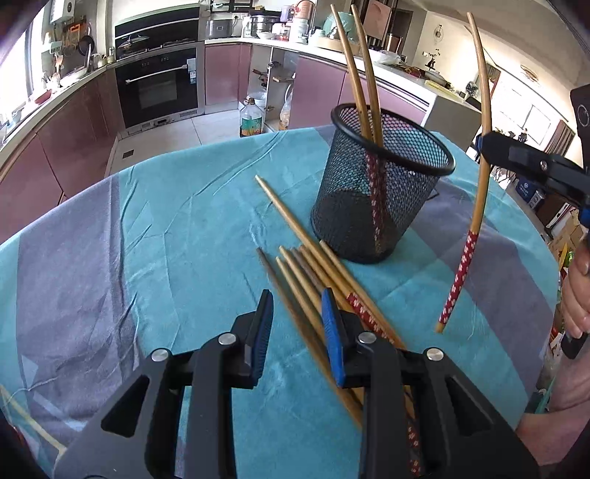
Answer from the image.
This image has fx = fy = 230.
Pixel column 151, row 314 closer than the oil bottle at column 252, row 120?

yes

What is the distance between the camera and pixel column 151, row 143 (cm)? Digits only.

153.0

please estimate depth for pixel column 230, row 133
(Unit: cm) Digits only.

170.2

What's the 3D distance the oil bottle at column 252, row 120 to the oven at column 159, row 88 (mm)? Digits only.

1043

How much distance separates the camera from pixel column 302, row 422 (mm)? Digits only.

100

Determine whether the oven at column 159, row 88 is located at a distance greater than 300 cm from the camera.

no

